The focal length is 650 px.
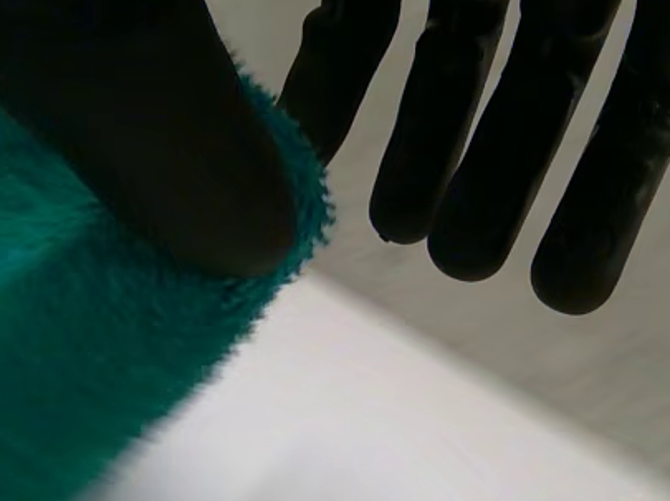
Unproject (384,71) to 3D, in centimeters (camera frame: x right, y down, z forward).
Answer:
(5.2, -18.2, 67.9)

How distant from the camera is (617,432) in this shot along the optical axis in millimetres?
660

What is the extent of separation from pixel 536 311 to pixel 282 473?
0.383 metres

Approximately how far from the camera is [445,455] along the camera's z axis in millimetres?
488

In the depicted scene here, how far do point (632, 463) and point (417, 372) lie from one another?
0.257 metres

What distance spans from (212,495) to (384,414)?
0.192 meters

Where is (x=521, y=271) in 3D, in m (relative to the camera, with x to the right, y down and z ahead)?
(0.194, 0.023, 0.668)

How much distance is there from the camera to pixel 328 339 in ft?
1.922

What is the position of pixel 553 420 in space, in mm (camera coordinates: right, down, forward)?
(229, 178, 660)

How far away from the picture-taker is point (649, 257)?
0.624 m

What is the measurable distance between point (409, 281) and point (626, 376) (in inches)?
9.68

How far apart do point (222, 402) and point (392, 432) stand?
13.8 cm

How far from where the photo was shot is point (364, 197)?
27.93 inches

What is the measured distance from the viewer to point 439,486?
0.442 m

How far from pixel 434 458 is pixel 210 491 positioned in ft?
0.637

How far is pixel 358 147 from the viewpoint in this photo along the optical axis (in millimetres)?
703

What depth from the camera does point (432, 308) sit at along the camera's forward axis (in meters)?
0.704

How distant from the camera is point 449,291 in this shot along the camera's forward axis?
0.695 metres
